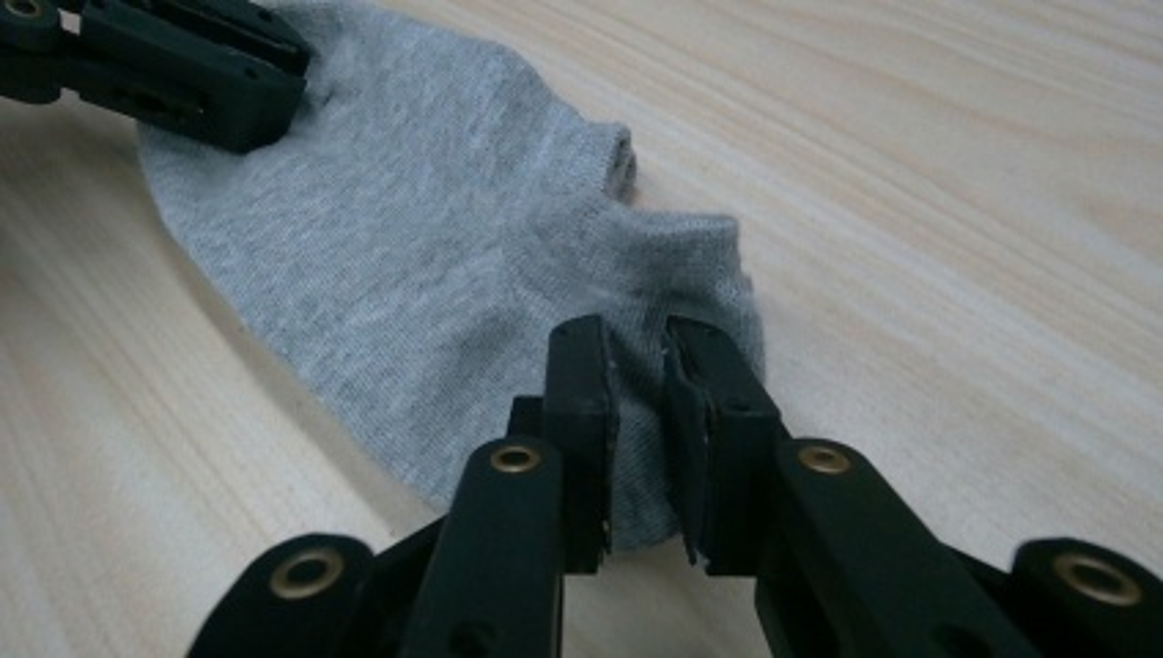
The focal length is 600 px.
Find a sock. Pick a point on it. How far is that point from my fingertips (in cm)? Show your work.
Where the fingertips would meet: at (627, 363), depth ~ 11.2 cm
Sock: at (412, 234), depth ~ 12.4 cm
Forward = object depth - fingertip depth = 12.4 - 11.2 = 1.2 cm
Right of the fingertips ~ -4.4 cm
Down from the fingertips ~ -2.6 cm
Distance = sqrt(forward**2 + right**2 + down**2) = sqrt(1.2**2 + (-4.4)**2 + (-2.6)**2) = 5.2 cm
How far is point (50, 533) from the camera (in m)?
0.119
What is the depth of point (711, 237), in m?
0.089
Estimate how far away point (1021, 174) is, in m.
0.134
